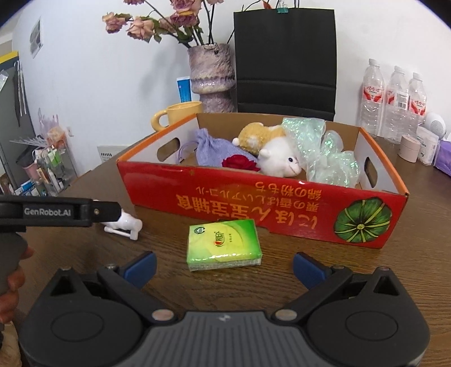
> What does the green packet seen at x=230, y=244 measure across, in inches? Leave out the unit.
2.5
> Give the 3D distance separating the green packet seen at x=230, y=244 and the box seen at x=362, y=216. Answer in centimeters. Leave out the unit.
12.6
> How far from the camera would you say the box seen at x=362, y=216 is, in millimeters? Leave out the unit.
163
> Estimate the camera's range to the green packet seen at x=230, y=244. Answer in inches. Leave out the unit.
7.3
